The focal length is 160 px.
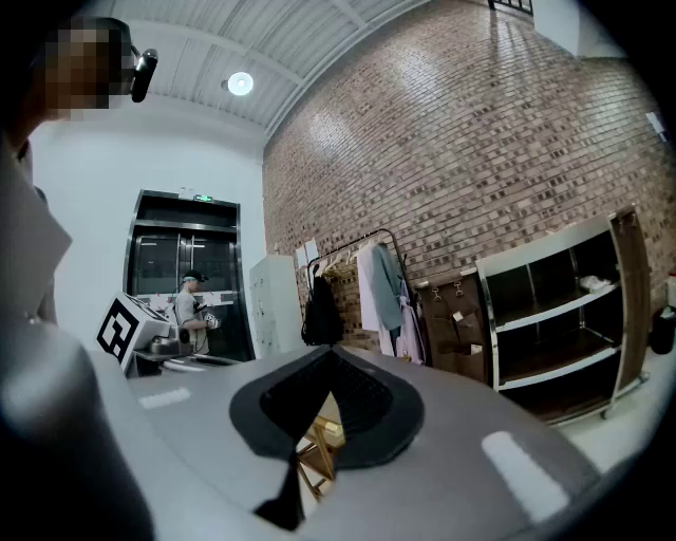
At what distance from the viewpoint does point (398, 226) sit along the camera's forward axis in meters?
1.308

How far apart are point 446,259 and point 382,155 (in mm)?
1161

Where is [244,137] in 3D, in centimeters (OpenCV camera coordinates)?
(-238.6, -337.3, 315.2)

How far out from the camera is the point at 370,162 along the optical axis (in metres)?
1.474

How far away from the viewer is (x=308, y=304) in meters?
1.591

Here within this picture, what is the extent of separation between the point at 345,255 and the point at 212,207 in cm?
271.3

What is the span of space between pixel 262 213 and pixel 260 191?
59.5cm

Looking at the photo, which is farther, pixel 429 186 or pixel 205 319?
pixel 205 319

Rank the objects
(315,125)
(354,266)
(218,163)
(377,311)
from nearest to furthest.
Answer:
1. (377,311)
2. (354,266)
3. (315,125)
4. (218,163)

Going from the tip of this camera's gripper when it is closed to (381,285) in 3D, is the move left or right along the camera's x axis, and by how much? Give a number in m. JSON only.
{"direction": "right", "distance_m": 0.281}

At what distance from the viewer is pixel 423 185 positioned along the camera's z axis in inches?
45.26

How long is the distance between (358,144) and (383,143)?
0.340 m

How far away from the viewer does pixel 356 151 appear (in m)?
1.582

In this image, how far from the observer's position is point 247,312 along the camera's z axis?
2468 millimetres

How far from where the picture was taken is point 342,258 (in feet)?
4.742

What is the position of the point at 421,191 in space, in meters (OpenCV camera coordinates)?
(0.715, -0.622, 1.158)

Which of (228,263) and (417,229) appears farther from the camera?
(228,263)

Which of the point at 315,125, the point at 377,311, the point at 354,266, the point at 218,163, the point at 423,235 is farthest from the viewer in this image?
the point at 218,163

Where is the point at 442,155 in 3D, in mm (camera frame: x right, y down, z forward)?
(877, -916, 1015)

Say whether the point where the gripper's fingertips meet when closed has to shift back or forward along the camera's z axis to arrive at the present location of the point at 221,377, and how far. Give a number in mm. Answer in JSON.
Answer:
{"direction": "back", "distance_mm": 54}

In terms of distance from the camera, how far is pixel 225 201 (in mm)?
2573

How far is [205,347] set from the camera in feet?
4.313

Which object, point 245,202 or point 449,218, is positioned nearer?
point 449,218

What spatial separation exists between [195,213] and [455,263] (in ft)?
11.919

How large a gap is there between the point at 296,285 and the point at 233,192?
93.09 inches

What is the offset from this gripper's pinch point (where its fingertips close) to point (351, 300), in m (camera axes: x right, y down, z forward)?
(0.168, 0.303, 1.536)

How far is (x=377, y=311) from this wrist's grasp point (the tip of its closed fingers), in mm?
876
